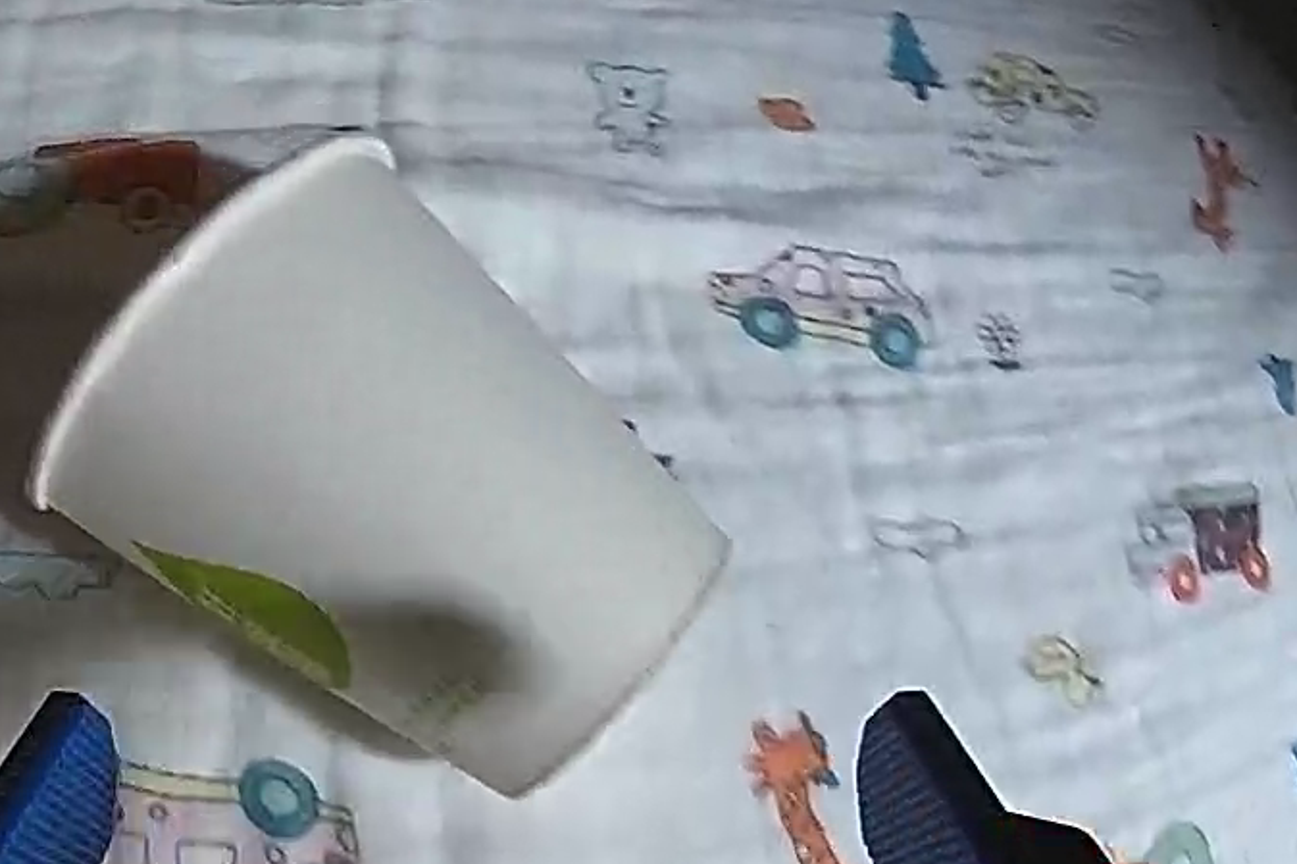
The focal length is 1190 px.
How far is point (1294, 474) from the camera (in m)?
0.271
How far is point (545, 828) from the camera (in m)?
0.190
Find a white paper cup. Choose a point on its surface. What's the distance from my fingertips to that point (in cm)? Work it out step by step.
Where the fingertips would meet: pixel (475, 710), depth ≈ 13.1 cm
White paper cup: pixel (326, 433), depth ≈ 15.4 cm
Ahead = object depth - fingertip depth = 15.4 - 13.1 = 2.3 cm
Right of the fingertips ≈ -2.0 cm
Down from the fingertips ≈ -3.1 cm
Straight-line distance = sqrt(ahead^2 + right^2 + down^2) = sqrt(2.3^2 + (-2.0)^2 + (-3.1)^2) = 4.3 cm
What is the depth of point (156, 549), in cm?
16.0
